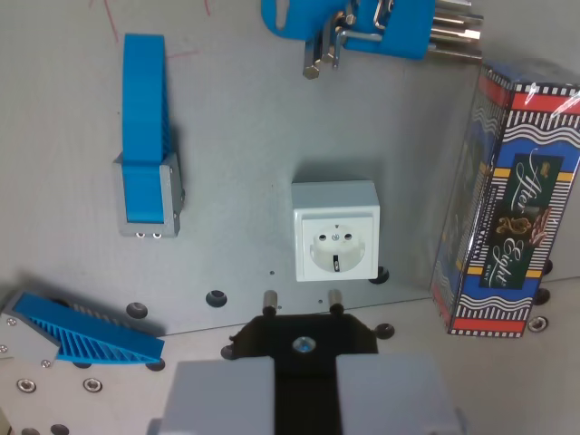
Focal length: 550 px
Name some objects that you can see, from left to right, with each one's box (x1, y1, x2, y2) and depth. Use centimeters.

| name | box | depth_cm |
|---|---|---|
| blue plastic gripper finger | [122, 34, 171, 224] | 37.4 |
| white power socket | [292, 181, 380, 282] | 38.7 |

